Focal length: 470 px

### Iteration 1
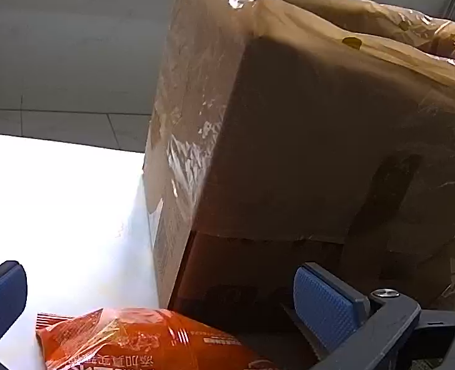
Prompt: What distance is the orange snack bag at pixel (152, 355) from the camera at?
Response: about 20.5 centimetres


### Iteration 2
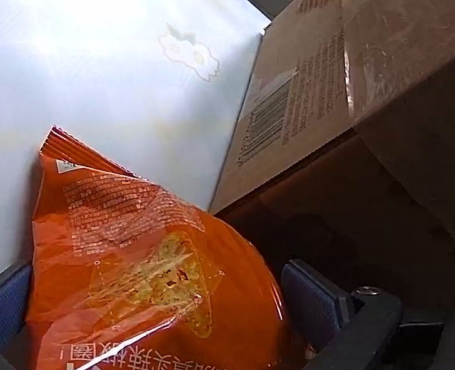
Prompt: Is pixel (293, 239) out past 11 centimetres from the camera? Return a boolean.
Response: true

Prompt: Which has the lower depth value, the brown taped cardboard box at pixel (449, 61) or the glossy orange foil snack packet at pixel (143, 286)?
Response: the glossy orange foil snack packet

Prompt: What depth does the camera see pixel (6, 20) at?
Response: about 20.2 centimetres

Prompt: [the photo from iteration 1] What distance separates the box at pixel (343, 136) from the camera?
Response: about 24.2 centimetres

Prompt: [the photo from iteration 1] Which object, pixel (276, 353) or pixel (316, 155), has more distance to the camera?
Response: pixel (276, 353)

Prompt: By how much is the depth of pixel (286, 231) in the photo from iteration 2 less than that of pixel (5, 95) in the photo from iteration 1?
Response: 116.6 centimetres

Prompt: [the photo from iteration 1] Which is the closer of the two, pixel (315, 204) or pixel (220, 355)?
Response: pixel (220, 355)

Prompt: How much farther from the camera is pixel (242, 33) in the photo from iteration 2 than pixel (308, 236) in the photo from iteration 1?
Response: 6.2 centimetres

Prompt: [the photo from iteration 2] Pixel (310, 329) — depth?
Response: about 12.3 centimetres

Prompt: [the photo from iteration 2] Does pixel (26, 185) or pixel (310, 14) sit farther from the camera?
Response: pixel (310, 14)

